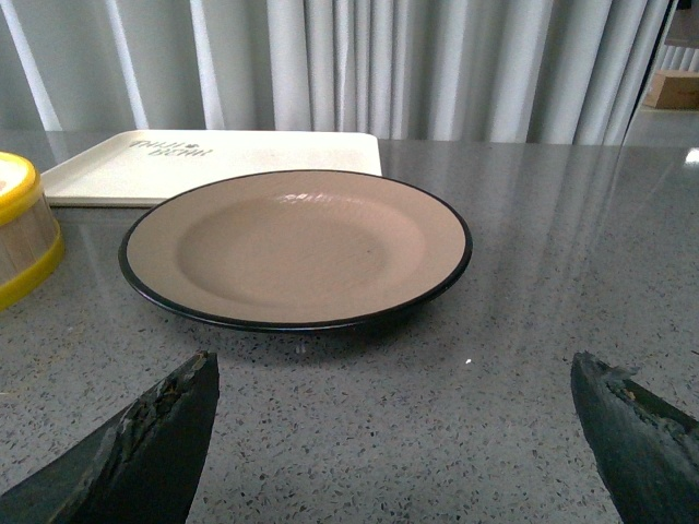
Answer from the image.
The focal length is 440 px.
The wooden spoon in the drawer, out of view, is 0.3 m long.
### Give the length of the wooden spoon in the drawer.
0.3 m

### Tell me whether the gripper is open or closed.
Open

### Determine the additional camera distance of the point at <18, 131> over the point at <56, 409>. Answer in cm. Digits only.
50.2

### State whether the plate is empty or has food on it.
Empty

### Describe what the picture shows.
A beige plate with a dark rim sits on a speckled grey surface between two dark gripper fingers, with a cream tray, a yellow-trimmed round object and a pale curtain behind it.

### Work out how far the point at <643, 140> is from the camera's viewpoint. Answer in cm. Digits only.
73.5

